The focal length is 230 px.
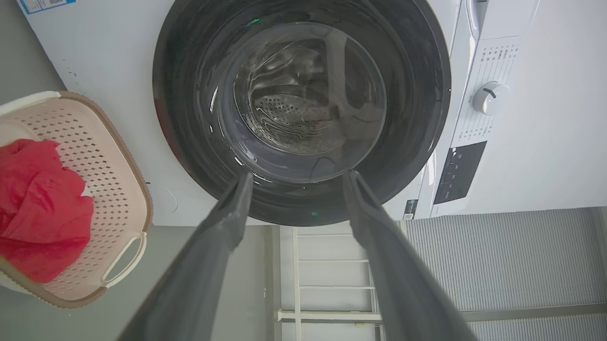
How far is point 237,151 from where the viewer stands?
0.49m

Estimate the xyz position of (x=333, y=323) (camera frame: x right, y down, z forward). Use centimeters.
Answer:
(21.6, 108.0, 155.1)

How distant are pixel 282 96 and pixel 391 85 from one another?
0.20m

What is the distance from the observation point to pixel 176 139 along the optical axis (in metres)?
0.44

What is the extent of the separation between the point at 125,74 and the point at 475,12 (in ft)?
1.95

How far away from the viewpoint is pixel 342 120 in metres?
0.47

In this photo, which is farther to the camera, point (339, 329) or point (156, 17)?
point (339, 329)

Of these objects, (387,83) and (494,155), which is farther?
(494,155)

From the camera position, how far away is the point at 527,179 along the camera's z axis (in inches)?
21.65

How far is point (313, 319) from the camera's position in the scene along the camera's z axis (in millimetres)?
1570

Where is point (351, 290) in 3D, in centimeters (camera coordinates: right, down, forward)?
(34.2, 87.2, 158.4)

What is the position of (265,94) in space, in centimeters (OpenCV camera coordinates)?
(-7.3, -14.0, 47.1)

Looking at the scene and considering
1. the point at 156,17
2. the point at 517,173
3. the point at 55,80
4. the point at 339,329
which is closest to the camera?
the point at 156,17

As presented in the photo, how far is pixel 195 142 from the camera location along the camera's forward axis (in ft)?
1.46

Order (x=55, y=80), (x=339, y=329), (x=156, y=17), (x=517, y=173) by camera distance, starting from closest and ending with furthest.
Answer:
1. (x=156, y=17)
2. (x=55, y=80)
3. (x=517, y=173)
4. (x=339, y=329)

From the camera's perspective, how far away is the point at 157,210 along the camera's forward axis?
62.7 centimetres

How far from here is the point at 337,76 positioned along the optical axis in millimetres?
425

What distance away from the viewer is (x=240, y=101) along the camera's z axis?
0.47 meters

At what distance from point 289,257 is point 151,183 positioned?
4.554 ft

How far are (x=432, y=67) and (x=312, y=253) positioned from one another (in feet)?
5.43

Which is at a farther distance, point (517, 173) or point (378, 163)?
point (517, 173)

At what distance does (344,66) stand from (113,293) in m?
0.74

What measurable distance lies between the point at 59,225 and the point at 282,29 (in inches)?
19.44
